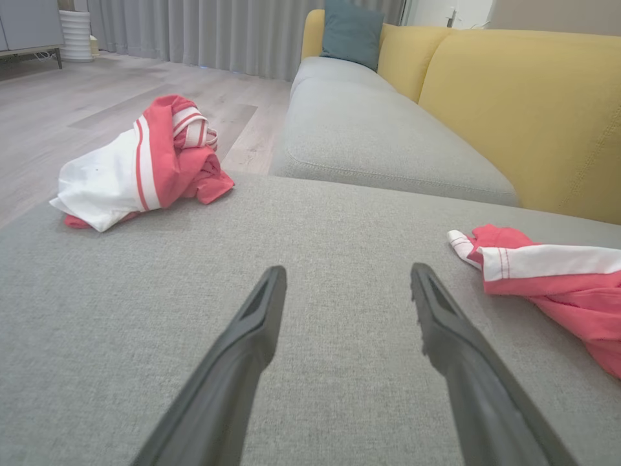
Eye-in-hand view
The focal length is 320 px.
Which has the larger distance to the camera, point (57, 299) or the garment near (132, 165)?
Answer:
the garment near (132, 165)
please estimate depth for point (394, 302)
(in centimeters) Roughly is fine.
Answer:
25 cm
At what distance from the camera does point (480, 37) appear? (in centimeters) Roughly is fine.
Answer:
108 cm
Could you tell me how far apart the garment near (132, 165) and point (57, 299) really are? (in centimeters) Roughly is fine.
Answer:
13 cm
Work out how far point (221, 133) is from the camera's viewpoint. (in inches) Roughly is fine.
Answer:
68 in
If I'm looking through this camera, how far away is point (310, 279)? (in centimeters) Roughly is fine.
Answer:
27 cm
